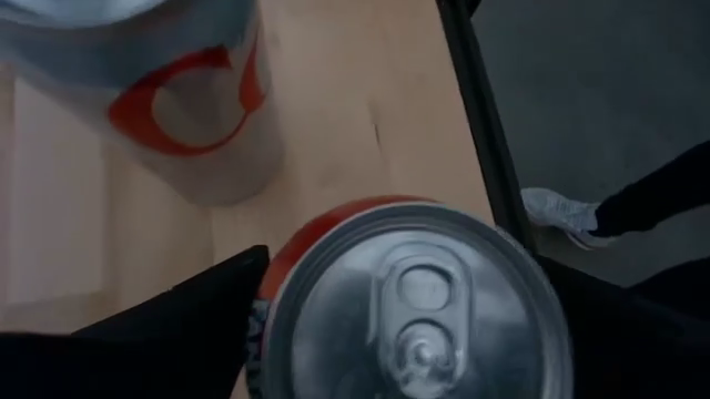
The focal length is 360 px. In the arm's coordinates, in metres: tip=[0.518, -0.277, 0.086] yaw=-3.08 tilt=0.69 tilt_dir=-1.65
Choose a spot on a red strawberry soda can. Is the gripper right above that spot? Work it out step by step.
Red strawberry soda can: at (411, 299)
Spot straight below the gripper: (390, 265)
Gap right in the image ≈ -0.005 m, after correcting for the viewing angle (in raw pixels, the point is right of the landing spot)
Gap up in the image ≈ -0.013 m
Image right, in the arm's axes = (cos(yaw), sin(yaw)) = (cos(-3.08), sin(-3.08)) = (-0.998, -0.062)
Image up, in the arm's axes = (-sin(yaw), cos(yaw)) = (0.062, -0.998)
Move = gap right × image right + gap up × image up = -0.005 × (-0.998, -0.062) + (-0.013) × (0.062, -0.998) = (0.004, 0.013) m
New position = tip + move = (0.518, -0.277) + (0.004, 0.013) = (0.522, -0.264) m
Distance to move = √(0.004² + 0.013²) = 0.014 m
Lined up (within 0.02 m)? 0.014 < 0.02, so yes
